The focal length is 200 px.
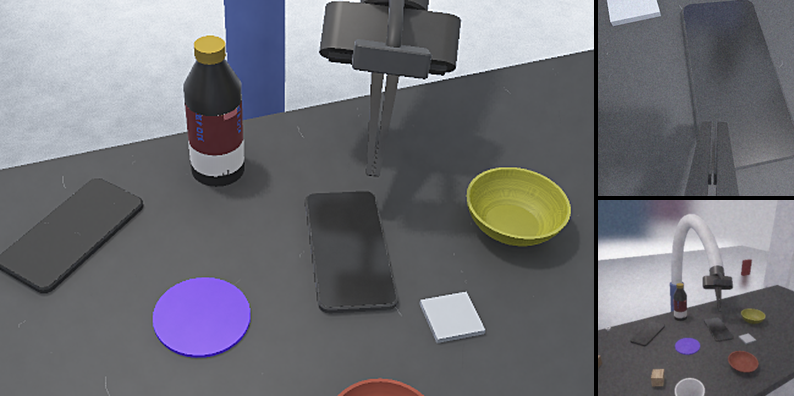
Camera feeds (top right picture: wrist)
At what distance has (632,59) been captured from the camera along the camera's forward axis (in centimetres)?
18.1

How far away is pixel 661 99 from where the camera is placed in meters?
0.17

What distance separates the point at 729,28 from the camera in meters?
0.18

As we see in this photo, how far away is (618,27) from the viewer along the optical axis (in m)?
0.19

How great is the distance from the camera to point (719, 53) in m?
0.17
